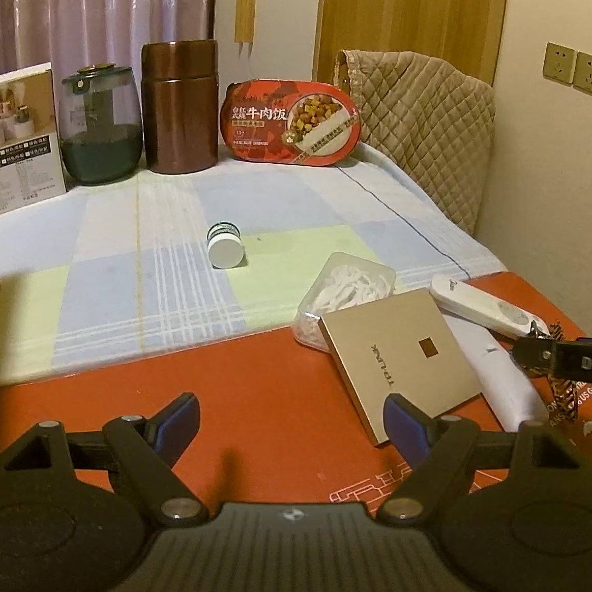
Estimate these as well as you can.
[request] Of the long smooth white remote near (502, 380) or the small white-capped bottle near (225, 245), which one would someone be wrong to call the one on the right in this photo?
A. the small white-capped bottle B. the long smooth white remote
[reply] A
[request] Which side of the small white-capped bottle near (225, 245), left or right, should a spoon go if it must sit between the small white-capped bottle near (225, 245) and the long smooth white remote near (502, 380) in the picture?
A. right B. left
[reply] A
